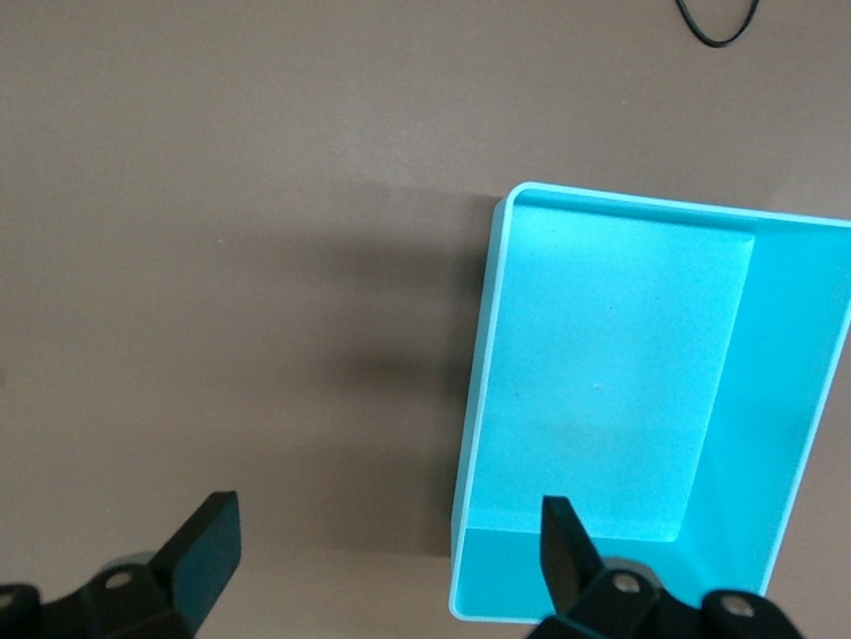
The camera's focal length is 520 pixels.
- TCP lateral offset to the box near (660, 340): Right: 21.4 cm
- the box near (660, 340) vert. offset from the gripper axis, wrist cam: Up: 1.1 cm
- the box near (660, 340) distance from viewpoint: 44.5 cm
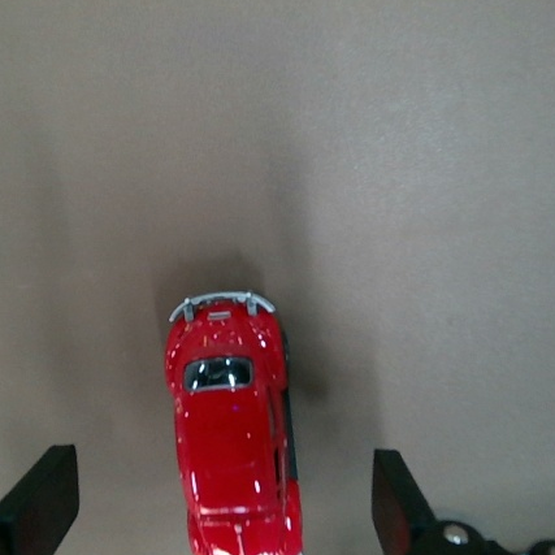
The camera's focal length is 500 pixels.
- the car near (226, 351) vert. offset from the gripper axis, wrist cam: Up: 3.3 cm
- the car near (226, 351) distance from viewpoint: 17.4 cm
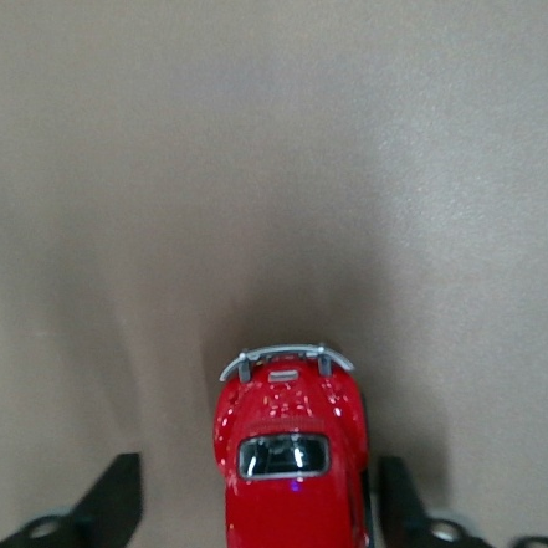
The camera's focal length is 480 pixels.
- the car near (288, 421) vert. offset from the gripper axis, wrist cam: Up: 3.2 cm
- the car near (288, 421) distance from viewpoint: 12.7 cm
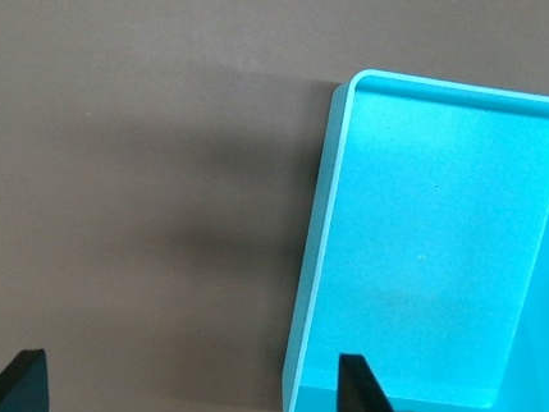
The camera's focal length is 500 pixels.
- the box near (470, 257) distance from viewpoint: 47.2 cm
